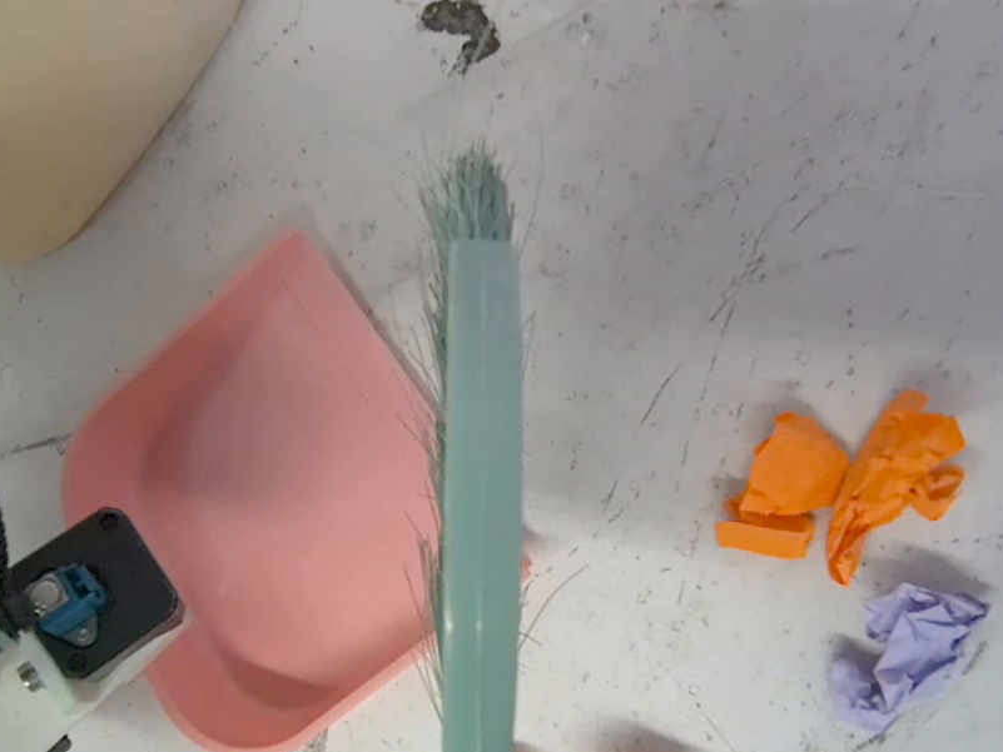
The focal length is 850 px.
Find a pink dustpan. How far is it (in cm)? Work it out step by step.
Pixel: (258, 456)
Opposite edges: (155, 354), (385, 682)
Size in the image = √((385 − 155)² + (682 − 354)²) = 401 px
True size ≈ 14.7 cm
Depth = focal length × true size ÷ size in the image = 850 × 14.7 ÷ 401 = 31.2 cm
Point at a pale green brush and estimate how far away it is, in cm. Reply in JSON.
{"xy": [476, 695], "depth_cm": 9.7}
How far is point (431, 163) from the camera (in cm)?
30.2
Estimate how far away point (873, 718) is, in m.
0.248
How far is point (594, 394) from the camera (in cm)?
28.2
